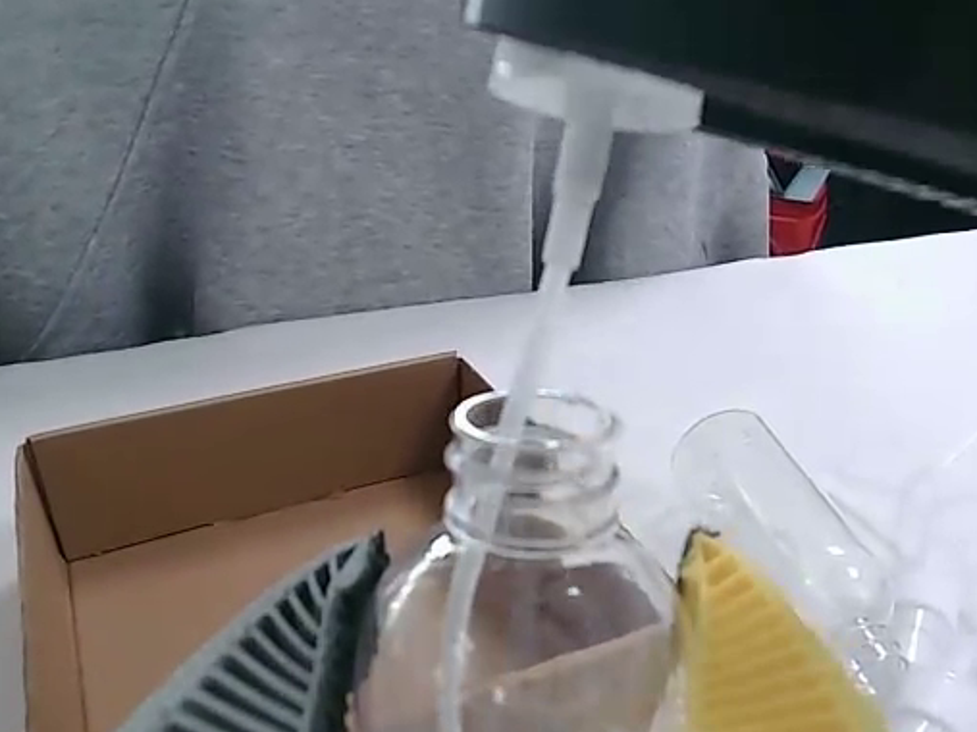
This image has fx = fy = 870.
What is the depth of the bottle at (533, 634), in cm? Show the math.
Actual size ~ 4.0 cm
Opposite edges: (369, 634), (677, 634)
Apparent size = 677 - 369 = 308 px
Distance = focal length * actual size / apparent size = 870 * 4.0 / 308 = 11.3 cm
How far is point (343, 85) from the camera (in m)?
0.479
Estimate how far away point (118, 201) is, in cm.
48.2
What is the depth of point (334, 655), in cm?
10.5
